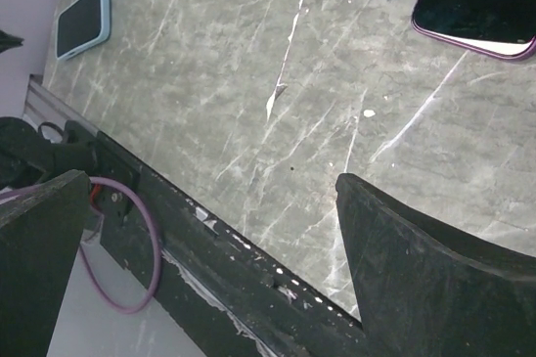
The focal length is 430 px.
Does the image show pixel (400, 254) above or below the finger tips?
Below

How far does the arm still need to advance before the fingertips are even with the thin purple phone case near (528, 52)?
8.9 centimetres

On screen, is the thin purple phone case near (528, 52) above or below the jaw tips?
Above

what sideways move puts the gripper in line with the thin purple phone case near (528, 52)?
Right by 16.2 centimetres

